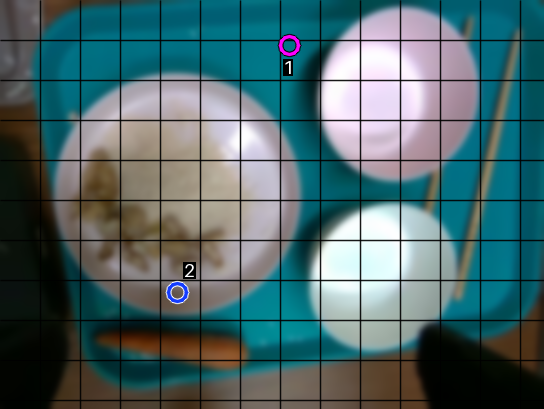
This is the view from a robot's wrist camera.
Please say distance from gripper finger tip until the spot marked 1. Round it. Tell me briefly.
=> The fingertips are 26 cm from the spot marked 1.
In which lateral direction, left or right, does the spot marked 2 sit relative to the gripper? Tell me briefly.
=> Should be left.
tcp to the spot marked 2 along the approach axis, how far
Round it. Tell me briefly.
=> 18 cm from the fingertips.
